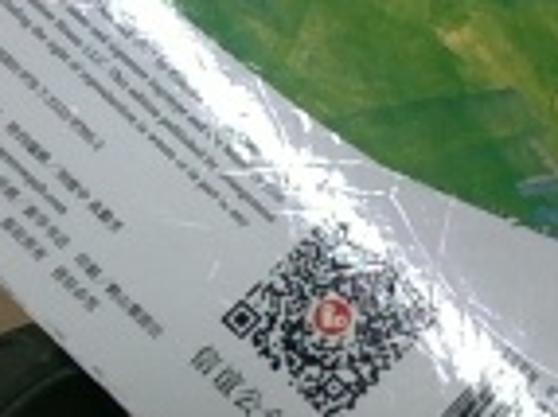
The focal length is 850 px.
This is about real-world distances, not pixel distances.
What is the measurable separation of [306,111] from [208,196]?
13 mm

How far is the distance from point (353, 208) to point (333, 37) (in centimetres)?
1.8

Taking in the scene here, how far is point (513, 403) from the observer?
0.241 ft

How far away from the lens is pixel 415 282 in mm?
78

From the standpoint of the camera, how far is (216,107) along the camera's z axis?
8.6 cm

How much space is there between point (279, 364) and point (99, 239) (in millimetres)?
20

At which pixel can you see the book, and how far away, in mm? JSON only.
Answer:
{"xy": [520, 103], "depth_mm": 83}

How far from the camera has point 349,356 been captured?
7.7cm

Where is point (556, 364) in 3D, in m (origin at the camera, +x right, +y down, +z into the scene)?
(0.025, 0.014, 0.074)

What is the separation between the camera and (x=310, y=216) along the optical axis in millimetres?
81

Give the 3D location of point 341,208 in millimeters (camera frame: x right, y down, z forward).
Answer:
(6, 0, 81)

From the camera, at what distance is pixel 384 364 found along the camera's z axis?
3.00 inches

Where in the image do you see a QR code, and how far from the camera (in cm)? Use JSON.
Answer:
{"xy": [314, 313], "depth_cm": 7.9}

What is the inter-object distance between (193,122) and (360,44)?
0.72 inches

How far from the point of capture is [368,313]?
0.078 m

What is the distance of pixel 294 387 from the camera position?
3.02 inches
